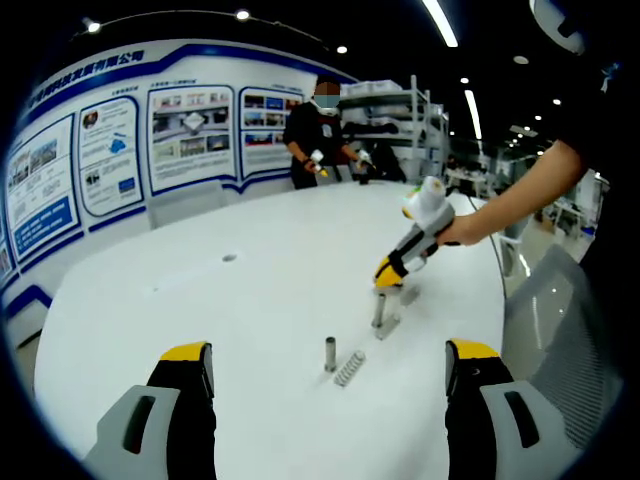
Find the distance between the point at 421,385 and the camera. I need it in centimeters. 20 centimeters
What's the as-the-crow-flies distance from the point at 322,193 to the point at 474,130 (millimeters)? 5250 millimeters
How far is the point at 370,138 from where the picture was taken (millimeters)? 2338 millimeters
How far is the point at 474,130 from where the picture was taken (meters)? 3.80 meters
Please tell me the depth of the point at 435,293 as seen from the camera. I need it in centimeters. 36 centimeters
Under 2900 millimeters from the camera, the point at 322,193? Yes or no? yes
